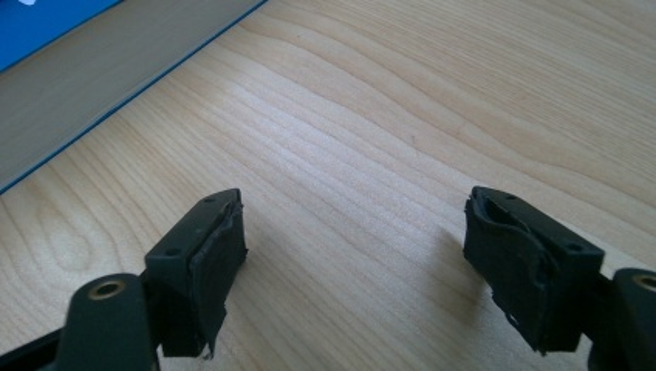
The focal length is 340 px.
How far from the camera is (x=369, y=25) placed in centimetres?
16.2

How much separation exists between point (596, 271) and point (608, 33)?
0.513 ft

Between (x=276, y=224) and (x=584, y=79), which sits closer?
(x=276, y=224)

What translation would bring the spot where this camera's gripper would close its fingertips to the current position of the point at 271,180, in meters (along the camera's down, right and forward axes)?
(-0.008, -0.028, 0.006)

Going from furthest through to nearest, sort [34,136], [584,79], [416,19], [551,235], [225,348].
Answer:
[416,19]
[584,79]
[34,136]
[225,348]
[551,235]

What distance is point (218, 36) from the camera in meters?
0.157

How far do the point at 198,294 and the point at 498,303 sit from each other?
2.67 inches

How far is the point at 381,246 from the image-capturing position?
0.106 meters

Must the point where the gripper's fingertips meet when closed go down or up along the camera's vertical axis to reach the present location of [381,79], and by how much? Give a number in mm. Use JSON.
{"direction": "up", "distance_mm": 52}

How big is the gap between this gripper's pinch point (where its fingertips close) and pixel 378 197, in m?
0.009

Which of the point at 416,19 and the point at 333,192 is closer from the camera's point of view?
the point at 333,192

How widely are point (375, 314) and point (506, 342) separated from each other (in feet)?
0.120

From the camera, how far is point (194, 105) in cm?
13.5

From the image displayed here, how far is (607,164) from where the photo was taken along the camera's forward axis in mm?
121

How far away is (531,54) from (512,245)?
120 millimetres

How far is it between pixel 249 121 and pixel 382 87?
0.057 m

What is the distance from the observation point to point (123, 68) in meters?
0.127

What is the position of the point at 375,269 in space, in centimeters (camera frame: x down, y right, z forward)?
(2.6, 1.4, 10.2)

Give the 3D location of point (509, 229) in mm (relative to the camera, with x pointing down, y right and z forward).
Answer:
(9, 39, 71)

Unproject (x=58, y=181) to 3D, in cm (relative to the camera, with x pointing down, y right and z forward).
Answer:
(-0.1, -9.5, 11.7)

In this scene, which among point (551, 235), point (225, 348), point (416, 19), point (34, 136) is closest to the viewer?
point (551, 235)

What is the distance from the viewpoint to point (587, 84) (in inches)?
5.58

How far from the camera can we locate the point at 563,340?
0.065 metres

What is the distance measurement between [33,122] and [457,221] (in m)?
0.144

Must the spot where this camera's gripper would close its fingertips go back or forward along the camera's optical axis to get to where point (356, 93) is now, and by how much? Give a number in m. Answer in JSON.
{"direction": "forward", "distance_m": 0.027}

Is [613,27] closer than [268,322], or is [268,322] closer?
[268,322]

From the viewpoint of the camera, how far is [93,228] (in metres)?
0.108
